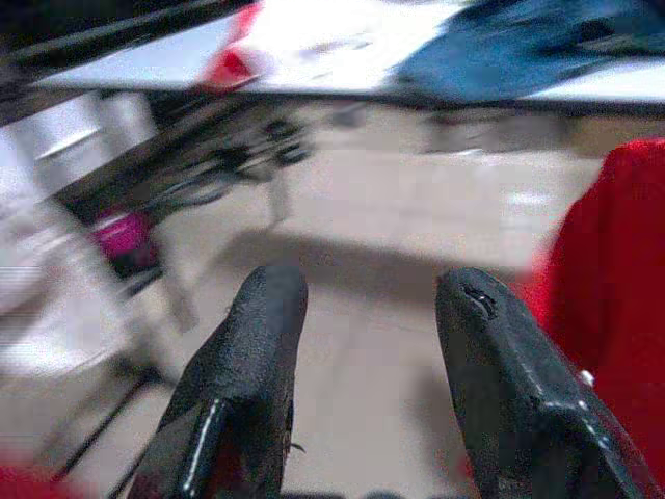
**Question:** Check: the point at (19,258) nearer than 0.2 m to camera? True or false?
**Answer:** false

**Question:** Check: the point at (236,99) nearer than 0.3 m to camera? True or false?
**Answer:** false

**Question:** Check: the point at (258,57) nearer than 1 m to camera? True or false?
**Answer:** true

